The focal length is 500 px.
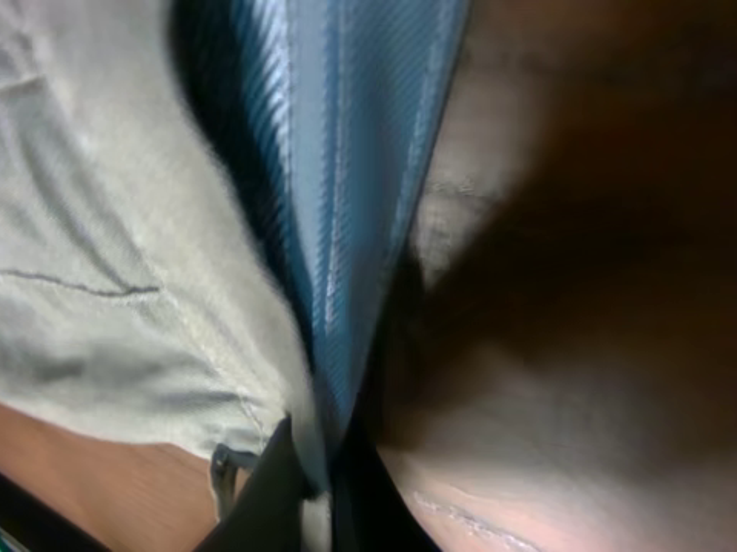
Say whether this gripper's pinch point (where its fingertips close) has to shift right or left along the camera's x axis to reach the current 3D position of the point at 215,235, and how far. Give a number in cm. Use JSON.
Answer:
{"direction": "left", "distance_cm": 1.9}

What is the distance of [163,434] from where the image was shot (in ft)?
0.451

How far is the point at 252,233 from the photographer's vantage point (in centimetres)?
8.6

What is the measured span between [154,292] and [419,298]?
0.211 feet

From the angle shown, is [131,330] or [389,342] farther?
[131,330]

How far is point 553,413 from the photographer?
74 millimetres

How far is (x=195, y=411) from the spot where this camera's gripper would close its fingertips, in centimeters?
4.6

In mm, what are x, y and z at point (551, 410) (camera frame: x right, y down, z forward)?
(26, 19, 74)

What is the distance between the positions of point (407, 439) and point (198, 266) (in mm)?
52

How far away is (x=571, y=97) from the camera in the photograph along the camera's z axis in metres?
0.054

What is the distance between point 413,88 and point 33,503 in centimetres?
33.4

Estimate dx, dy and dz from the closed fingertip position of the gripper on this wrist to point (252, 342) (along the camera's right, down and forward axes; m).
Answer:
(-0.014, -0.021, 0.003)

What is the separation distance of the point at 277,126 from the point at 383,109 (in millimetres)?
19

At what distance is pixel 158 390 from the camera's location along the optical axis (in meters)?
0.129

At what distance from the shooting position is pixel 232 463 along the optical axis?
12.9cm

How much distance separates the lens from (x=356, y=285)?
8.0 cm

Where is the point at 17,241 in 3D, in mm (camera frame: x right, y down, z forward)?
(-97, -9, 128)

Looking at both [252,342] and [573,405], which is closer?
[573,405]

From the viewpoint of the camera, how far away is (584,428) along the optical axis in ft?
0.238

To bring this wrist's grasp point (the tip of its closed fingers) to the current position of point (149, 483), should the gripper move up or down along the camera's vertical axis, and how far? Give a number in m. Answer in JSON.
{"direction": "down", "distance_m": 0.041}

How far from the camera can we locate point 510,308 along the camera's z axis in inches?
2.73

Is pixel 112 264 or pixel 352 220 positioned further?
pixel 112 264

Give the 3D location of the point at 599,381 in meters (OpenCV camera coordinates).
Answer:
(0.030, 0.014, 0.068)

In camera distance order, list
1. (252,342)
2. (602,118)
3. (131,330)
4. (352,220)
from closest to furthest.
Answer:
(602,118) → (352,220) → (252,342) → (131,330)

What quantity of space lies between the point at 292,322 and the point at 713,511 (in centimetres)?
6.6

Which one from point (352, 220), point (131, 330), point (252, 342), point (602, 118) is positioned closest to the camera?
point (602, 118)
